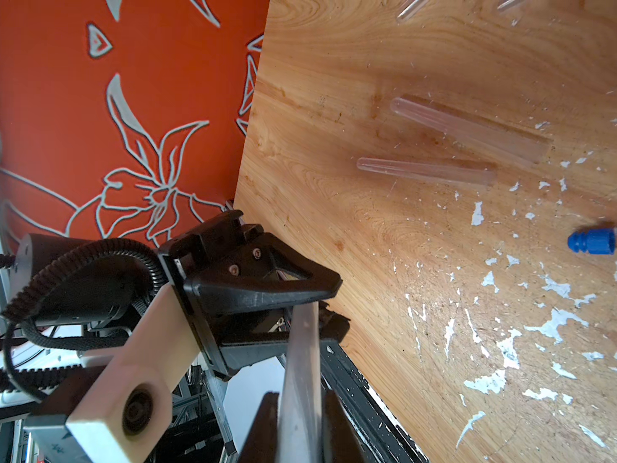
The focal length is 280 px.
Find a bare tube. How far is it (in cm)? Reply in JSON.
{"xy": [509, 145], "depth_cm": 22.8}
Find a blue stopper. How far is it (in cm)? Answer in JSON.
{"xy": [596, 240], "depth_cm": 18.3}
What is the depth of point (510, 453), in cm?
23.8
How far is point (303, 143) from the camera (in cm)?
44.8
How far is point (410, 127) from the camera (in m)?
0.30
